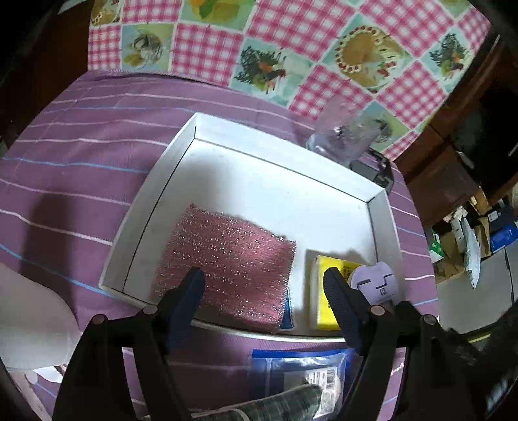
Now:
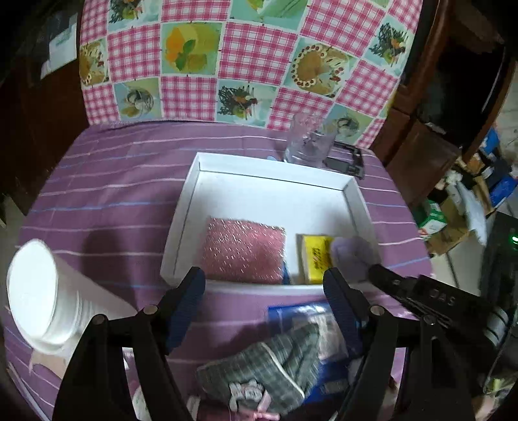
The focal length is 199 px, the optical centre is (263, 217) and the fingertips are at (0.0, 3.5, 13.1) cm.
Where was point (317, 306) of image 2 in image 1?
[319, 358]
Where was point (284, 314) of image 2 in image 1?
[274, 365]
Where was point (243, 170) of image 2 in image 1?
[252, 149]
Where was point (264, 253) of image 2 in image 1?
[262, 275]
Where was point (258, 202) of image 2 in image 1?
[264, 196]
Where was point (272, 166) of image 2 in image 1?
[291, 151]
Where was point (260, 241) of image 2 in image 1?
[259, 256]
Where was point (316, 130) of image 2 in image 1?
[348, 125]
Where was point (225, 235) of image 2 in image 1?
[207, 237]
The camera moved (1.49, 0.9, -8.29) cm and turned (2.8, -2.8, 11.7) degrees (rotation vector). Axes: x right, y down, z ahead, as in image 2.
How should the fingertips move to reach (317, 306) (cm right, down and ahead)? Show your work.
In image 1: (319, 358)
Lens distortion: too large to triangulate
Estimated depth ≈ 20.8 cm
Right of the camera ≈ 6.2 cm
Down from the camera ≈ 10.4 cm
From the fingertips = (right, down, depth) - fingertips = (6.2, 10.4, 20.8) - (0.0, 3.5, 13.1) = (6.2, 6.9, 7.7) cm
Would the fingertips close on that exact spot? no
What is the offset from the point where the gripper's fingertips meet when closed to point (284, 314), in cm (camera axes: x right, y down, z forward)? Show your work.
In image 1: (274, 365)
Lens distortion: too large to triangulate
Estimated depth ≈ 20.1 cm
Right of the camera ≈ 2.3 cm
Down from the camera ≈ 10.8 cm
From the fingertips = (right, down, depth) - fingertips = (2.3, 10.8, 20.1) - (0.0, 3.5, 13.1) = (2.3, 7.3, 7.0) cm
Would the fingertips close on that exact spot? no
